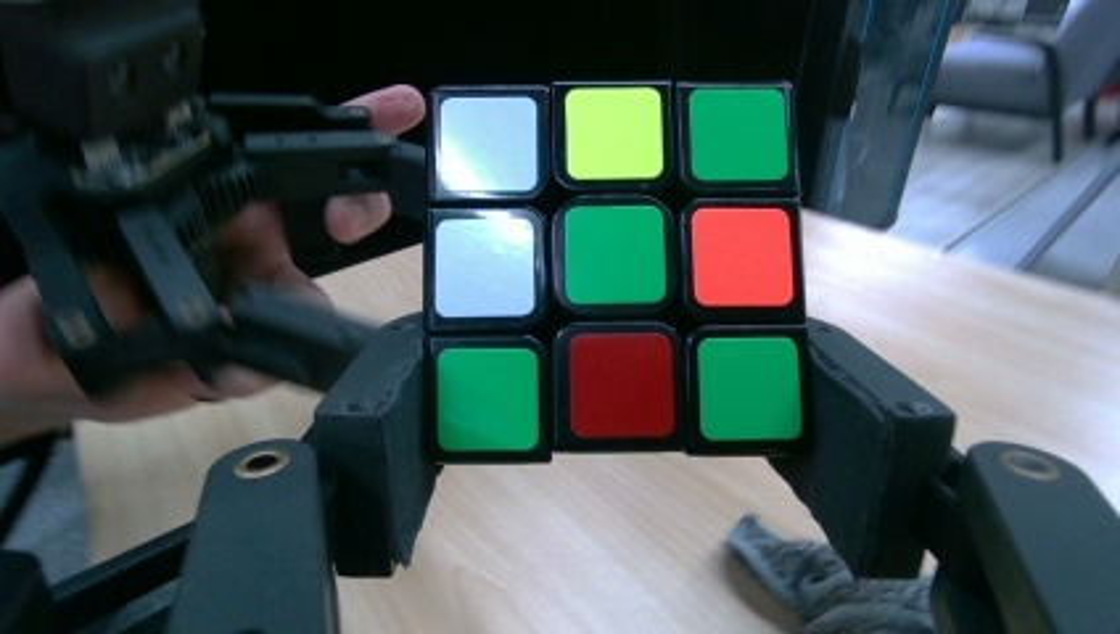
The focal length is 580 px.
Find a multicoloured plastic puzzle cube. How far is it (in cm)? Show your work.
Pixel: (616, 289)
Edge pixels: (426, 272), (801, 272)
Apparent size = 801 - 426 = 375 px
True size ≈ 5.4 cm
Depth = focal length * true size / apparent size = 580 * 5.4 / 375 = 8.4 cm
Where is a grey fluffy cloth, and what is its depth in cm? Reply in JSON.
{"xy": [841, 603], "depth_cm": 19.8}
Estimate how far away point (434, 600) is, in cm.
23.7
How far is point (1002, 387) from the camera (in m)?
0.332
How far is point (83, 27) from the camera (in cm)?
13.0
